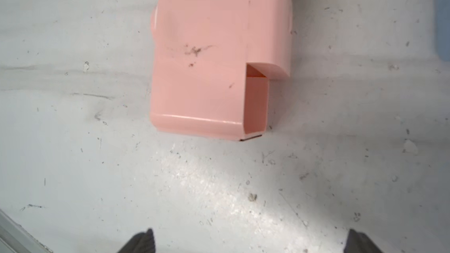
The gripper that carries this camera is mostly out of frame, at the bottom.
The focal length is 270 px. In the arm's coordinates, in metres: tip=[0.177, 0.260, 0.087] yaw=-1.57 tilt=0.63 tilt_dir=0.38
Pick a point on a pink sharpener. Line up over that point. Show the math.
Pink sharpener: at (222, 15)
Where the gripper would land: (281, 197)
Gap right in the picture ≈ -0.018 m
Gap up in the picture ≈ 0.088 m
Picture right, in the arm's axes = (cos(yaw), sin(yaw)) = (cos(-1.57), sin(-1.57)) = (0.001, -1.000)
Picture up, in the arm's axes = (-sin(yaw), cos(yaw)) = (1.000, 0.001)
Move = gap right * picture right + gap up * picture up = -0.018 * (0.001, -1.000) + 0.088 * (1.000, 0.001) = (0.088, 0.018) m
Goal = tip + move = (0.177, 0.260) + (0.088, 0.018) = (0.265, 0.278) m
Length of the move = sqrt(0.088^2 + 0.018^2) = 0.090 m
Lined up to begin with (within 0.02 m)? 0.090 >= 0.02, so no
